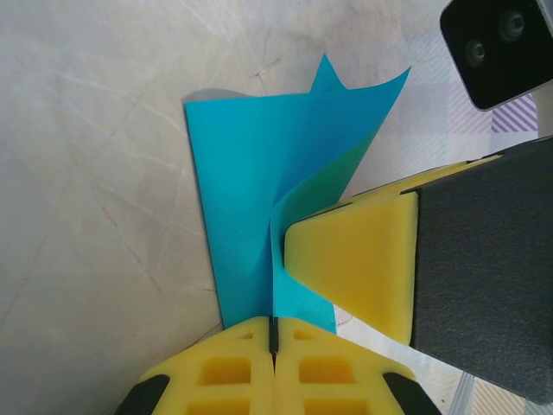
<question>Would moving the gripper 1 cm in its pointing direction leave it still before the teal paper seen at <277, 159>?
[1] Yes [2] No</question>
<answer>1</answer>
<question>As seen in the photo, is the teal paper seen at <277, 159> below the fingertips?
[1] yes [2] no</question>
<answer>2</answer>
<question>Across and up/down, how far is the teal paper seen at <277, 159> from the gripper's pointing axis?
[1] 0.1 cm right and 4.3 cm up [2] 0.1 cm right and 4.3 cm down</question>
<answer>1</answer>
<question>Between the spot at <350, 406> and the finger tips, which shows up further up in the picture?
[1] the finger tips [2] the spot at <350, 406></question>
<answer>1</answer>
